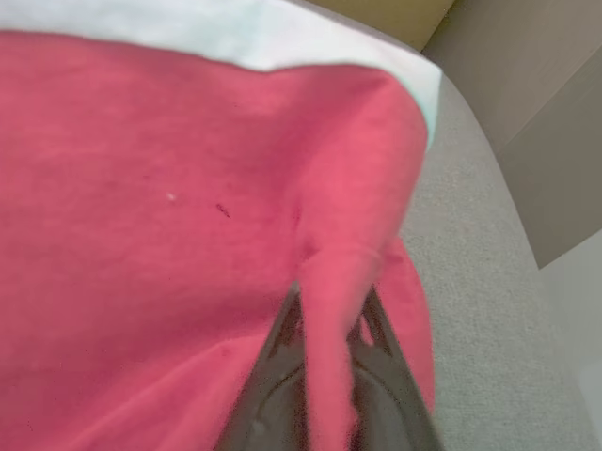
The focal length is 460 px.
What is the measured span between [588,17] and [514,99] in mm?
85

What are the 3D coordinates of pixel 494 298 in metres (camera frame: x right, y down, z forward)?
(0.115, 0.043, 0.268)

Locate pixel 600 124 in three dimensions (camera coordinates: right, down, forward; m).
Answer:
(0.270, -0.092, 0.407)

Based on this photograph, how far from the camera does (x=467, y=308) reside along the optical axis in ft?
0.83

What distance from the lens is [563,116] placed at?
397 millimetres

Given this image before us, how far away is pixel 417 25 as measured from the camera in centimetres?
51.5

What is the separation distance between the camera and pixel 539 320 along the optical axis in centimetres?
27.1

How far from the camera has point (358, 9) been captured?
487mm

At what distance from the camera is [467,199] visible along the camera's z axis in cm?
32.1

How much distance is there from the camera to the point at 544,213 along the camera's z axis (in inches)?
20.17

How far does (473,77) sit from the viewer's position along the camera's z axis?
18.74 inches

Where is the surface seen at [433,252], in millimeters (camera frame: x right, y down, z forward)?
(78, 16, 271)

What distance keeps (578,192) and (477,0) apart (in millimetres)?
229

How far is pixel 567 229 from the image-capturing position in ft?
1.79
